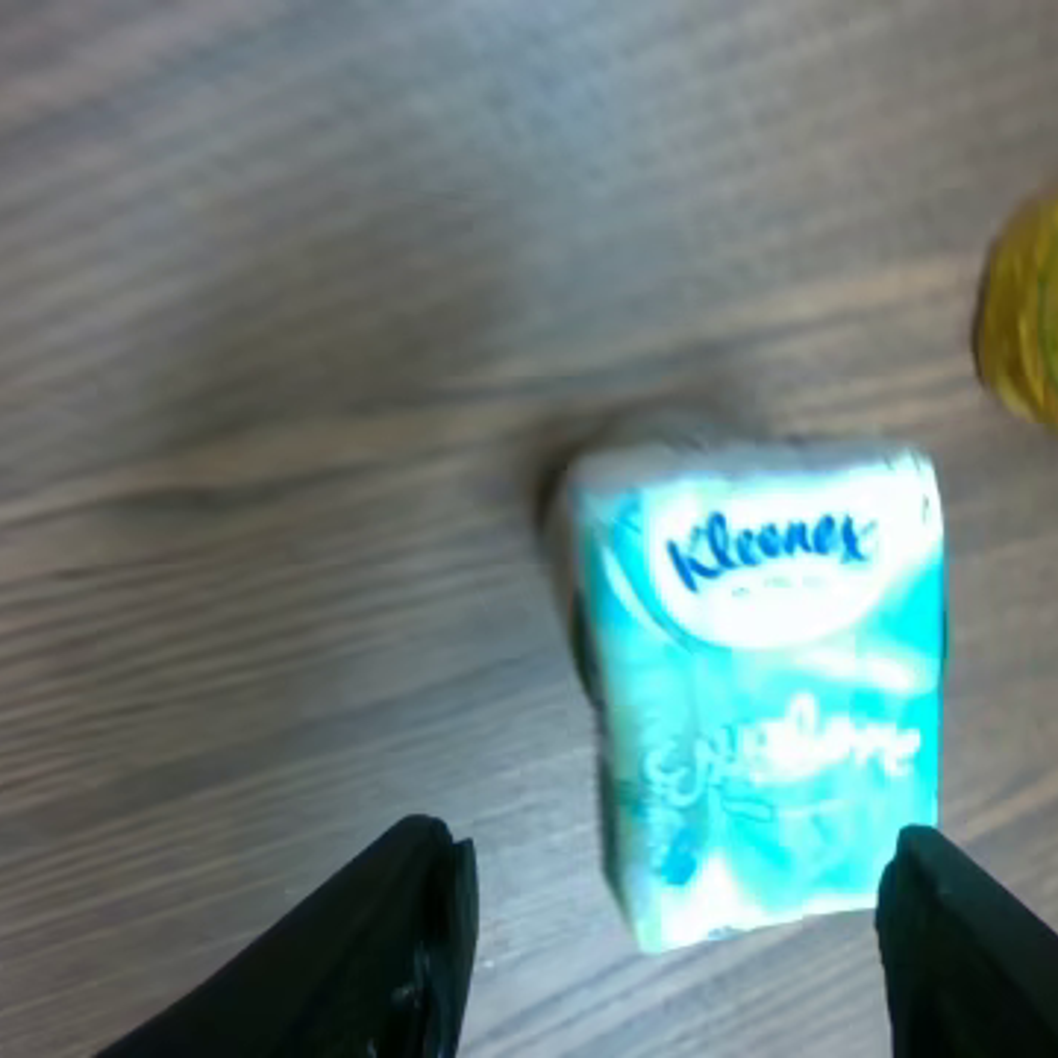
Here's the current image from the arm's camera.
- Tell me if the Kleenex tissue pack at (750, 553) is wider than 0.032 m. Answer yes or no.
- yes
